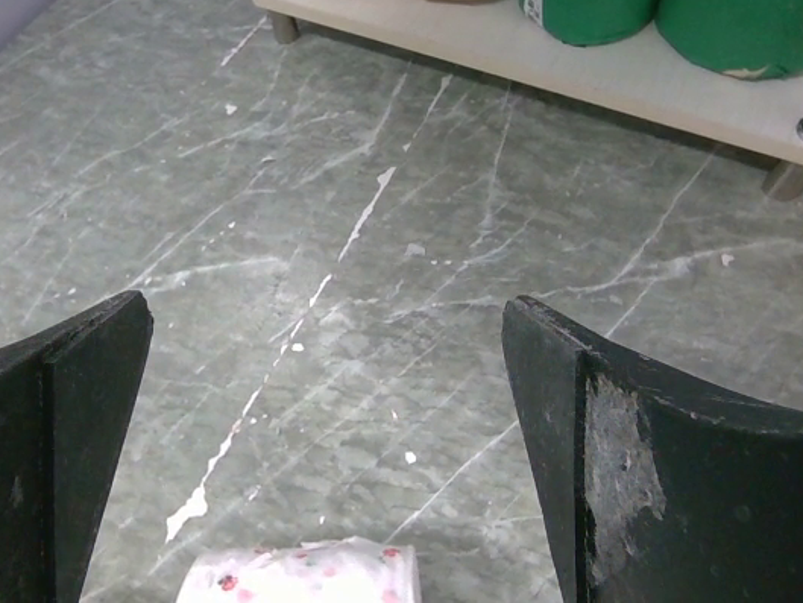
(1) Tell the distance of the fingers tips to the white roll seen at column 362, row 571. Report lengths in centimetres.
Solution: approximately 19.9 centimetres
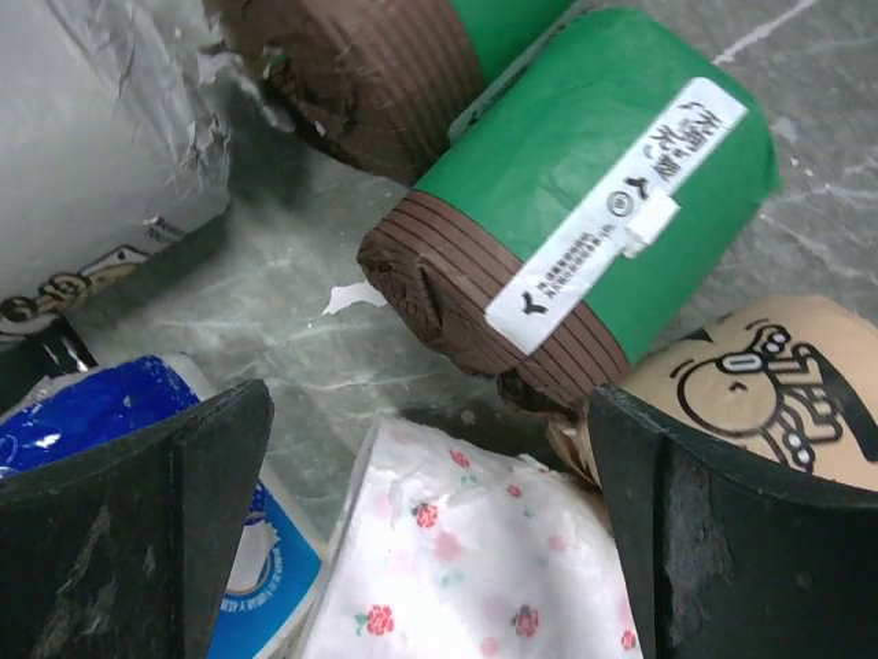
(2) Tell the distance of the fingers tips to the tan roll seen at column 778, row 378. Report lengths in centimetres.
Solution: approximately 13.0 centimetres
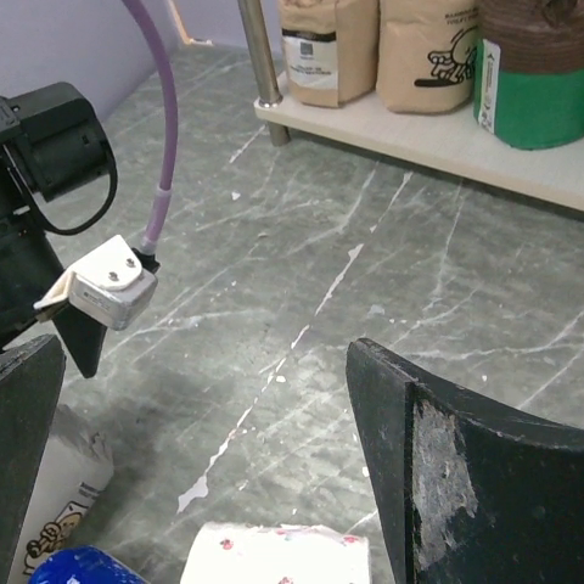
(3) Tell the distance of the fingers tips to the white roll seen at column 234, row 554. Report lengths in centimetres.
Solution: approximately 22.1 centimetres
